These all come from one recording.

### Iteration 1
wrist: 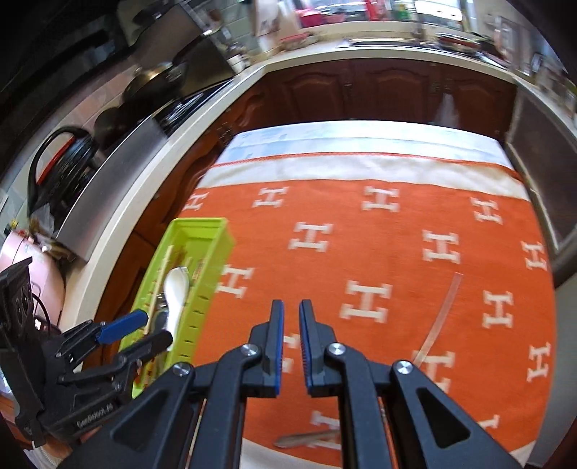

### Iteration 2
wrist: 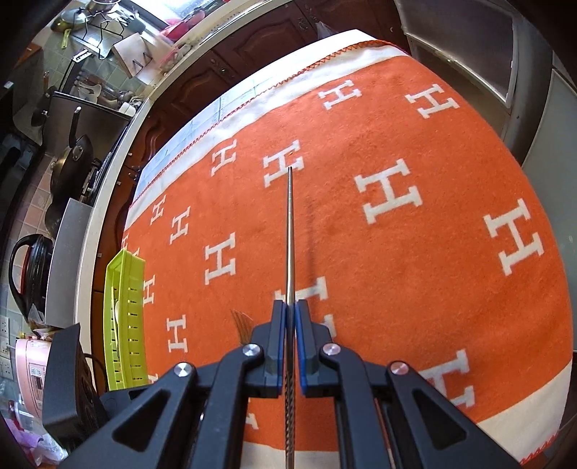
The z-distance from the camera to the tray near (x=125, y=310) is 260 mm.
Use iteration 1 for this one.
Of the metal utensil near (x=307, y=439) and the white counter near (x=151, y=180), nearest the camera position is the metal utensil.
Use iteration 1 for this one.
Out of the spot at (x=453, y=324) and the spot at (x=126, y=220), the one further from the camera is the spot at (x=126, y=220).
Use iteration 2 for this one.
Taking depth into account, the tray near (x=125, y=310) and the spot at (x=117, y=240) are 336 mm apart.
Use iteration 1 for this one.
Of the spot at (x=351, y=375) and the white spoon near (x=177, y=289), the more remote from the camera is the white spoon near (x=177, y=289).
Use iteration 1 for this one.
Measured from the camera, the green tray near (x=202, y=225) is 324 mm away.
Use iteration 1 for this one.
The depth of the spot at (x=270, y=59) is 727 mm.
